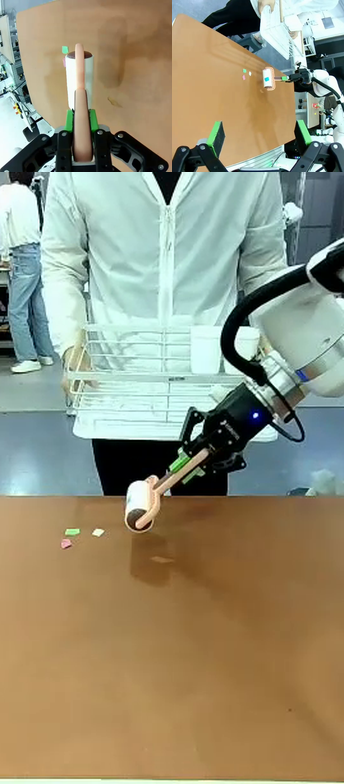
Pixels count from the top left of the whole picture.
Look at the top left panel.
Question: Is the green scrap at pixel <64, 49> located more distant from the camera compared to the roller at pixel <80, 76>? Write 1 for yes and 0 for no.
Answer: 1

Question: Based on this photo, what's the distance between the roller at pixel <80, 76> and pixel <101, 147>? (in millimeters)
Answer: 98 millimetres

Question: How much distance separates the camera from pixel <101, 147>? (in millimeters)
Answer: 92 millimetres

